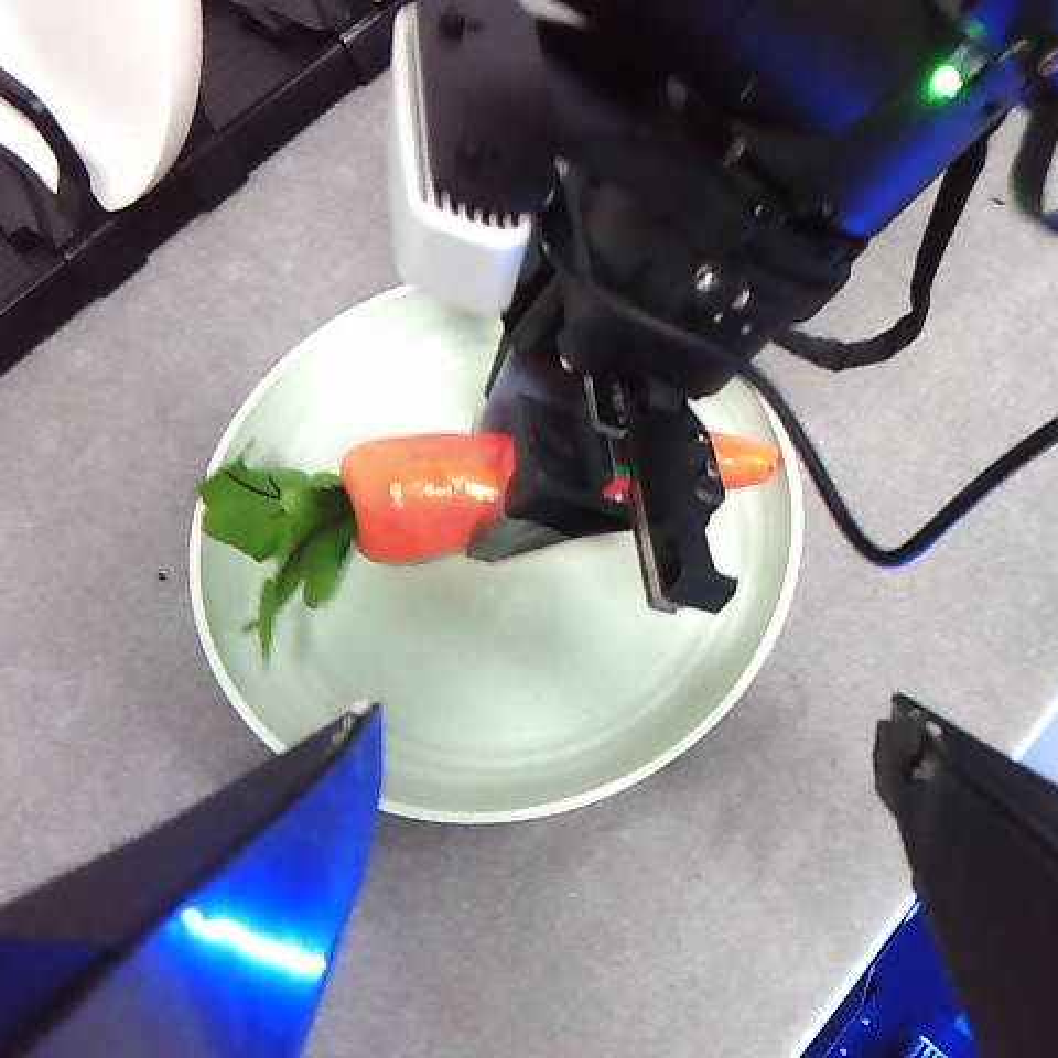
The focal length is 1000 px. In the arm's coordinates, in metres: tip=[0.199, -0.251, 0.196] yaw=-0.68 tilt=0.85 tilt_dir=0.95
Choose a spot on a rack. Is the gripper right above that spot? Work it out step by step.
Rack: at (45, 245)
Spot straight below the gripper: (675, 919)
Gap right in the image ≈ -0.244 m
Gap up in the image ≈ 0.249 m
Image right, in the arm's axes = (cos(yaw), sin(yaw)) = (cos(-0.68), sin(-0.68)) = (0.778, -0.629)
Image up, in the arm's axes = (-sin(yaw), cos(yaw)) = (0.629, 0.778)
Move = gap right × image right + gap up × image up = -0.244 × (0.778, -0.629) + 0.249 × (0.629, 0.778) = (-0.033, 0.347) m
New position = tip + move = (0.199, -0.251) + (-0.033, 0.347) = (0.166, 0.096) m
Length of the move = √((-0.033)² + 0.347²) = 0.349 m
Lined up (within 0.02 m)? 0.349 ≥ 0.02, so no
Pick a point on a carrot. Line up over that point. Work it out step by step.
Carrot: at (424, 492)
Spot straight below the gripper: (675, 919)
Gap right in the image ≈ -0.070 m
Gap up in the image ≈ 0.111 m
Image right, in the arm's axes = (cos(yaw), sin(yaw)) = (cos(-0.68), sin(-0.68)) = (0.778, -0.629)
Image up, in the arm's axes = (-sin(yaw), cos(yaw)) = (0.629, 0.778)
Move = gap right × image right + gap up × image up = -0.070 × (0.778, -0.629) + 0.111 × (0.629, 0.778) = (0.015, 0.130) m
New position = tip + move = (0.199, -0.251) + (0.015, 0.130) = (0.214, -0.121) m
Length of the move = √(0.015² + 0.130²) = 0.131 m
Lined up before the move (within 0.02 m)? 0.131 ≥ 0.02, so no
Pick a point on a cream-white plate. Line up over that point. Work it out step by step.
Cream-white plate: at (113, 91)
Spot straight below the gripper: (675, 919)
Gap right in the image ≈ -0.204 m
Gap up in the image ≈ 0.287 m
Image right, in the arm's axes = (cos(yaw), sin(yaw)) = (cos(-0.68), sin(-0.68)) = (0.778, -0.629)
Image up, in the arm's axes = (-sin(yaw), cos(yaw)) = (0.629, 0.778)
Move = gap right × image right + gap up × image up = -0.204 × (0.778, -0.629) + 0.287 × (0.629, 0.778) = (0.022, 0.352) m
New position = tip + move = (0.199, -0.251) + (0.022, 0.352) = (0.221, 0.101) m
Length of the move = √(0.022² + 0.352²) = 0.353 m
Lined up before the move (within 0.02 m)? 0.353 ≥ 0.02, so no
